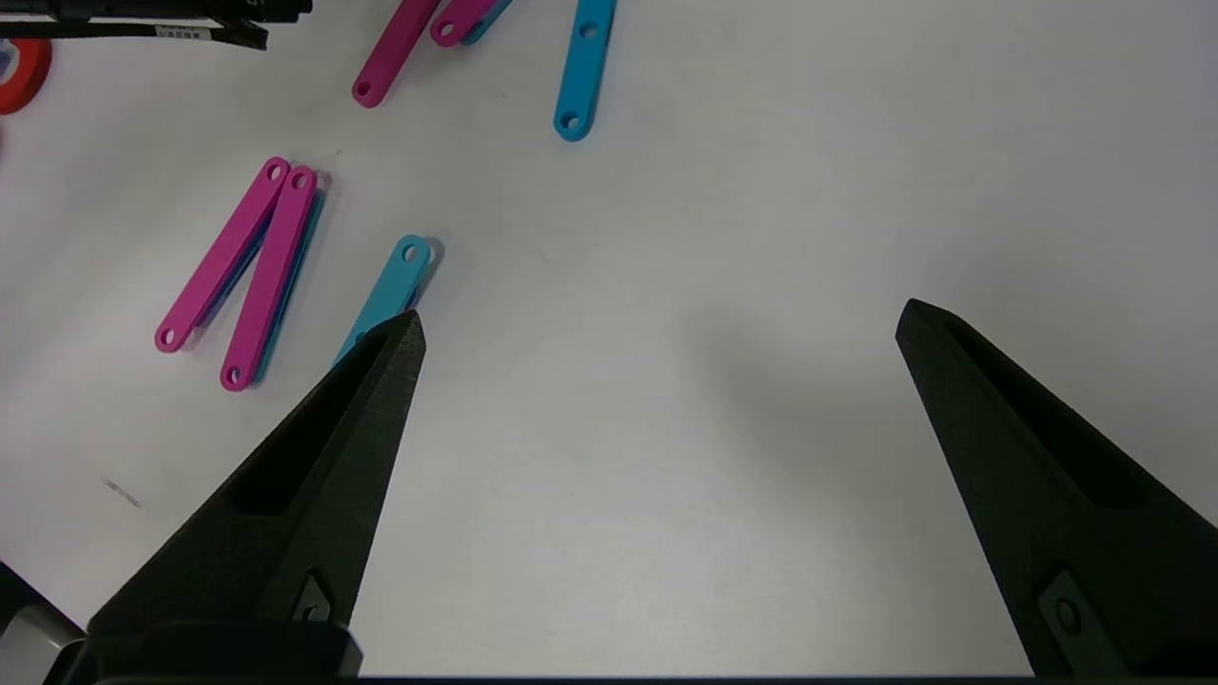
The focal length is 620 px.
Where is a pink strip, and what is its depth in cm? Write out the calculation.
Location: (234, 241)
Endpoints: (163, 351), (286, 161)
Apparent span = √((286 − 163)² + (351 − 161)²) = 226 px
Actual span ≈ 12.9 cm
Depth = focal length × actual span / apparent span = 620 × 12.9 / 226 = 35.4 cm
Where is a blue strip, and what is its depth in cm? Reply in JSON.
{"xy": [573, 96], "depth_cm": 30.6}
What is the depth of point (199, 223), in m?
0.376
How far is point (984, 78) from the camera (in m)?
0.261
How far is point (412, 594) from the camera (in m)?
0.287
